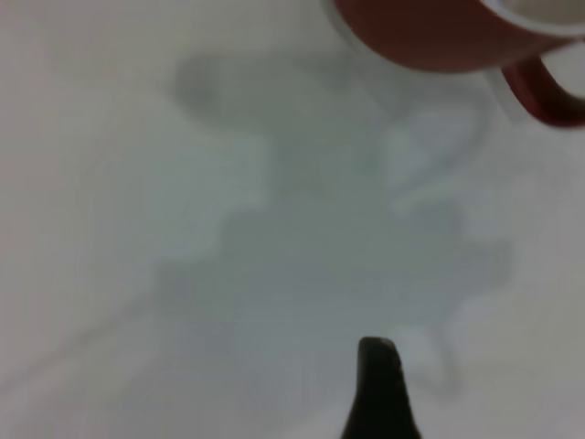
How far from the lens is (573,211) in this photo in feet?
0.81

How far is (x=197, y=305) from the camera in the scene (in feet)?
0.73

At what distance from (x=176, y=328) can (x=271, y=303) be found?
0.04 m

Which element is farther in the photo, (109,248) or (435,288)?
(435,288)

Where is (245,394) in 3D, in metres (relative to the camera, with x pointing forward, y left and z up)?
(0.238, 0.018, -0.073)

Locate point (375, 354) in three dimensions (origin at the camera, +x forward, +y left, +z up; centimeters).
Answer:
(11.6, -1.8, -2.7)

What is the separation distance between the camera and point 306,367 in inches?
9.46

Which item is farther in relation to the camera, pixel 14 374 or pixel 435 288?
pixel 435 288

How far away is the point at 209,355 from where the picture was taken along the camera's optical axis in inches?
9.05

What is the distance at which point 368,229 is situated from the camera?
230 millimetres

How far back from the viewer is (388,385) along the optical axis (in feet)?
0.34

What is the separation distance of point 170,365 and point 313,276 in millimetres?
69

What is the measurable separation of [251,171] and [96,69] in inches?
2.57

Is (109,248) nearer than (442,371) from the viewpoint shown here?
Yes

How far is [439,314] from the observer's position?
0.25 metres

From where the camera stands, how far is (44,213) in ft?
0.67

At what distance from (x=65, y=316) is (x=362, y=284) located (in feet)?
0.39

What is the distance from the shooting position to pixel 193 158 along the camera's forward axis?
8.24 inches

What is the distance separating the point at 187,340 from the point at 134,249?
0.144 feet

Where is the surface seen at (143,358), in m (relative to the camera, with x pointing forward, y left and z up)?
(0.224, 0.058, -0.054)

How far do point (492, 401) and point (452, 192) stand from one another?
0.11 m
